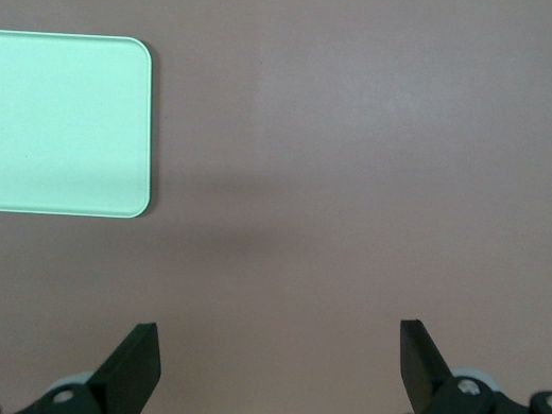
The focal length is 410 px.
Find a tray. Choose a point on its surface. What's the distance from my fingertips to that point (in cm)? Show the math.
Where the fingertips would meet: at (280, 327), depth ≈ 16.4 cm
Tray: at (57, 104), depth ≈ 60.5 cm
Ahead = object depth − fingertip depth = 60.5 − 16.4 = 44.1 cm
Right of the fingertips ≈ -35.9 cm
Down from the fingertips ≈ -16.9 cm
Distance = √(ahead² + right² + down²) = √(44.1² + (-35.9)² + (-16.9)²) = 59.3 cm
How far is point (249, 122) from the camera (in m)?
0.610
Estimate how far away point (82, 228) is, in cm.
63.0
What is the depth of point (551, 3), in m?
0.587
